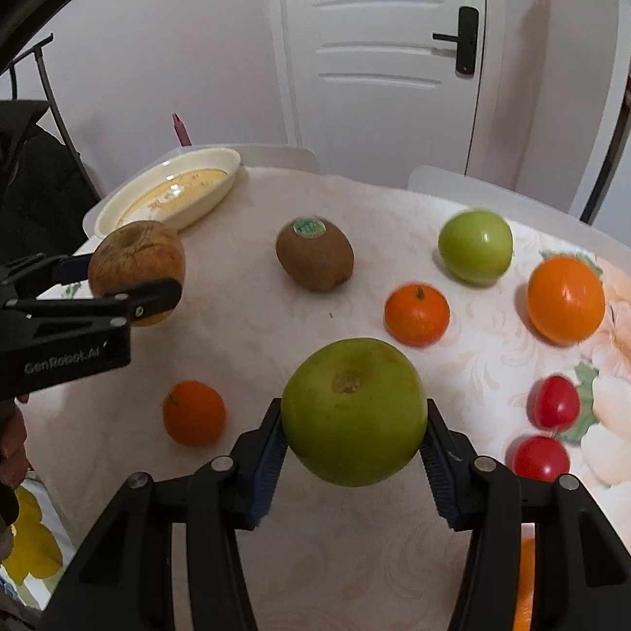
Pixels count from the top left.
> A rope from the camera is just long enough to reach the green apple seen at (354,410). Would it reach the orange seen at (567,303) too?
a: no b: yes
a
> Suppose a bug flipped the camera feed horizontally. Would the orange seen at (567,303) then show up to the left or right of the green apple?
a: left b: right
a
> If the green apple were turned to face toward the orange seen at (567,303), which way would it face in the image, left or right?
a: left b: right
b
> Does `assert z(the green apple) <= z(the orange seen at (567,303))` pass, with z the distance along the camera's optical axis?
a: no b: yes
b
